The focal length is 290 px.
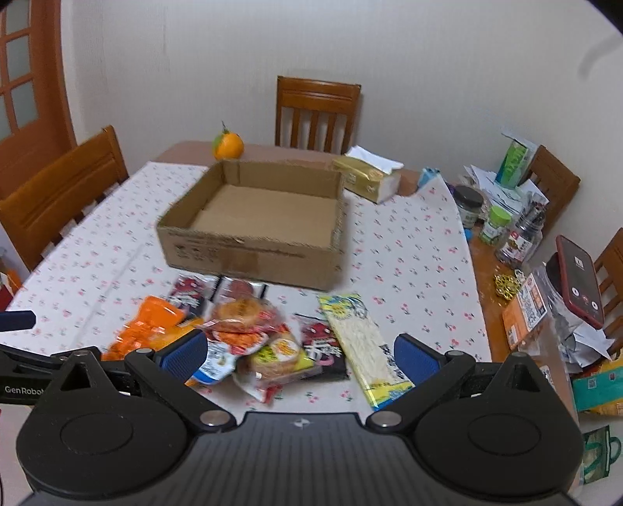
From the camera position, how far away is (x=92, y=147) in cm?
54.7

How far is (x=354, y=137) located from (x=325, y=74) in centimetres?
35.6

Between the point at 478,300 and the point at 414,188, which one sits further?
the point at 414,188

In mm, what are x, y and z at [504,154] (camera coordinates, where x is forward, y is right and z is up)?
(1175, 1075, 595)

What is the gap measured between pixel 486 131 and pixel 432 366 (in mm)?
1542

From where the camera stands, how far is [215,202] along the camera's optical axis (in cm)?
53.3

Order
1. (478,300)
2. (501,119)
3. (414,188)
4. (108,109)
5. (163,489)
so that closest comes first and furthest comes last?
(163,489) < (478,300) < (414,188) < (501,119) < (108,109)

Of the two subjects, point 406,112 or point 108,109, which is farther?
point 108,109

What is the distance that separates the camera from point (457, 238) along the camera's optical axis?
19.56 inches

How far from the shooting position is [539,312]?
28.9cm

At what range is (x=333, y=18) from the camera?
0.94m

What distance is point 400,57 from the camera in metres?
1.01

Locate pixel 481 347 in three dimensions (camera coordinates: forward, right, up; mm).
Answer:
(352, 263, -118)

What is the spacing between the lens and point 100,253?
433mm

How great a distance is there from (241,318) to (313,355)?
0.303ft

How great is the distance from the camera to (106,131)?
56.6 centimetres

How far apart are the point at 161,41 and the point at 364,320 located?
1684 millimetres

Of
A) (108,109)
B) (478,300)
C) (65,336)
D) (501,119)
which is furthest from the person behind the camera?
(108,109)

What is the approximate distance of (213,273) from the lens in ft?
1.36

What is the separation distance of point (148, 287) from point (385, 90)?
1301 millimetres

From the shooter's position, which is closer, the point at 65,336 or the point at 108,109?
the point at 65,336

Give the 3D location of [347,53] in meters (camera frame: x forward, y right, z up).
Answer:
(1.054, 0.210, 0.975)

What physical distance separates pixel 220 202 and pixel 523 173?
1.34 meters
